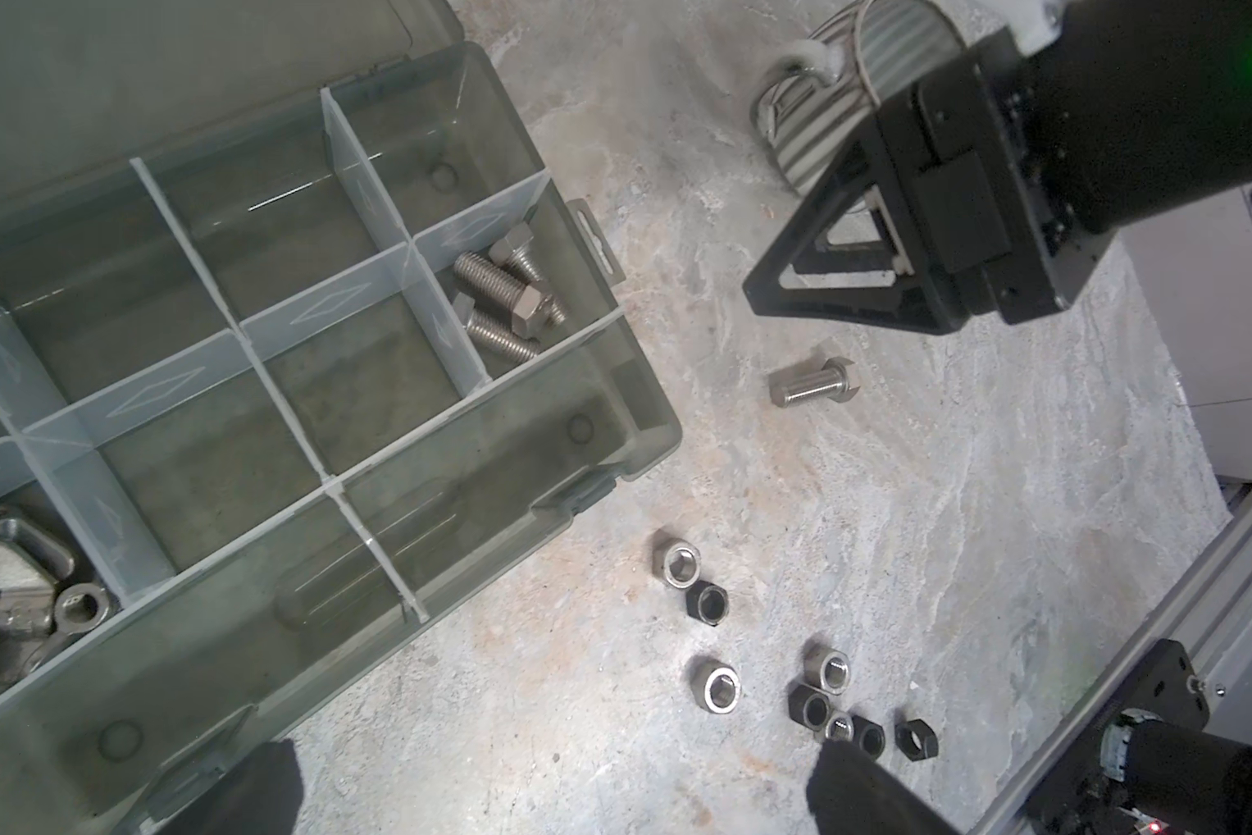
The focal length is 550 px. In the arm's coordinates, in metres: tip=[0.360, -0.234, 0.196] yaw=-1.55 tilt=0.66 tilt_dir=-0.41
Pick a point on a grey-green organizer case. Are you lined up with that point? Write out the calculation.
Grey-green organizer case: at (544, 440)
Spot straight below the gripper: (431, 611)
Offset right in the image ≈ 0.056 m
Offset up in the image ≈ 0.080 m
Image right, in the arm's axes = (cos(yaw), sin(yaw)) = (cos(-1.55), sin(-1.55)) = (0.021, -1.000)
Image up, in the arm's axes = (-sin(yaw), cos(yaw)) = (1.000, 0.021)
Move = offset right * image right + offset up * image up = 0.056 * (0.021, -1.000) + 0.080 * (1.000, 0.021) = (0.081, -0.054) m
New position = tip + move = (0.360, -0.234) + (0.081, -0.054) = (0.441, -0.288) m
Length of the move = sqrt(0.081^2 + (-0.054)^2) = 0.097 m
Lined up (within 0.02 m)? 0.097 >= 0.02, so no
